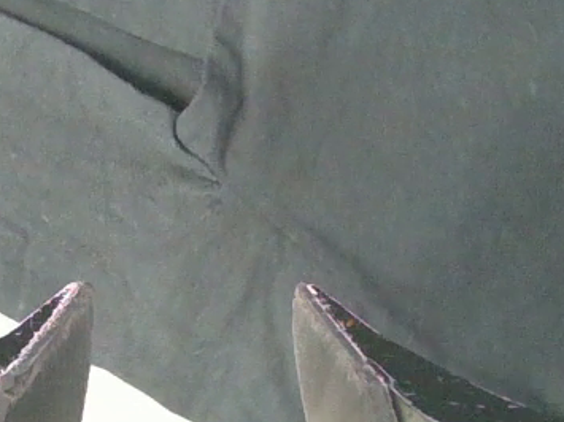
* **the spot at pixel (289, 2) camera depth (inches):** 9.2
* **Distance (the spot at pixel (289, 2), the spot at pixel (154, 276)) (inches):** 4.7
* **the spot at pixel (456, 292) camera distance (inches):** 9.6
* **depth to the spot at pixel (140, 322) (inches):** 10.0
